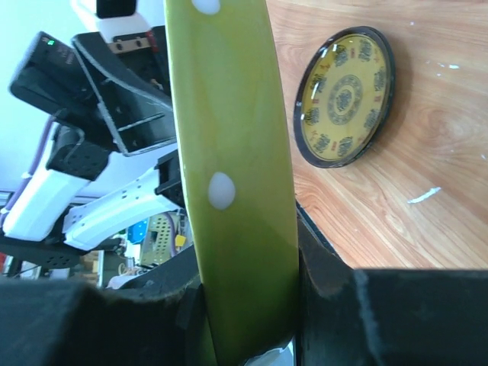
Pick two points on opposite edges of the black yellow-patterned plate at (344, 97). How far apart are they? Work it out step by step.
Actual span ≈ 14.8 cm
Edge pixels: (327, 167), (362, 26)
Span in pixels = √((362 − 327)² + (167 − 26)²) = 145 px
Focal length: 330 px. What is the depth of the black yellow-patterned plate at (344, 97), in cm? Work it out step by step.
Depth = focal length × actual span ÷ span in pixels = 330 × 14.8 ÷ 145 = 33.7 cm
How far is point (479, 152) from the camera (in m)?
0.234
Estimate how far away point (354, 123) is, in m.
0.340
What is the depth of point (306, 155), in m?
0.390
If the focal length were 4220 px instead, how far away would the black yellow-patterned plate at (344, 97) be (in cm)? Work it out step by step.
Depth = focal length × actual span ÷ span in pixels = 4220 × 14.8 ÷ 145 = 430.7 cm
